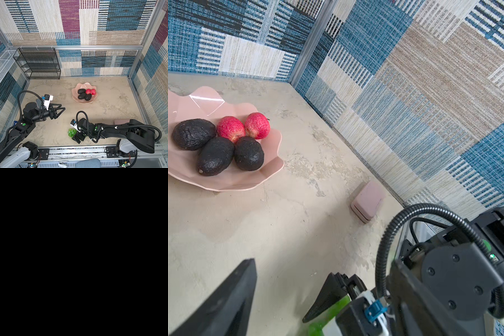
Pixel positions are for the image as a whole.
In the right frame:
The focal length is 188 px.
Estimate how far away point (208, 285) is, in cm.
26.0
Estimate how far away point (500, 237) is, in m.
0.24
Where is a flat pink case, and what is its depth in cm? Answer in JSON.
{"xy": [368, 200], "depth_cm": 55.2}
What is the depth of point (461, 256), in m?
0.18
